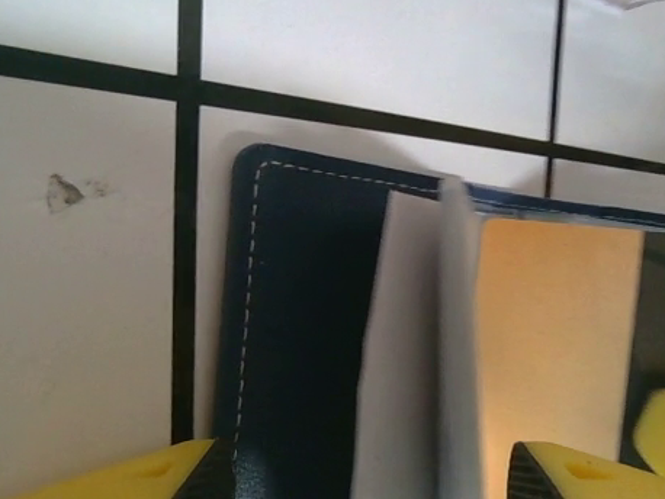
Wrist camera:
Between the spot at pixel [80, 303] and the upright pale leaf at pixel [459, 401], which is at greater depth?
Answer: upright pale leaf at pixel [459, 401]
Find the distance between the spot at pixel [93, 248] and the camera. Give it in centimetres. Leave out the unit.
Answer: 8.5
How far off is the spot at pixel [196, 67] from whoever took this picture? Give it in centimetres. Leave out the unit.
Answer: 9.2
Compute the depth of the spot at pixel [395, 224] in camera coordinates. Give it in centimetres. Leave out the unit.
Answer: 11.1
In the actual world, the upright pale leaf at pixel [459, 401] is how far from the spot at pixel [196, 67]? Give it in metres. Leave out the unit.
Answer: 0.079
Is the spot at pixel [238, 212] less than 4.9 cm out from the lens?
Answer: Nope
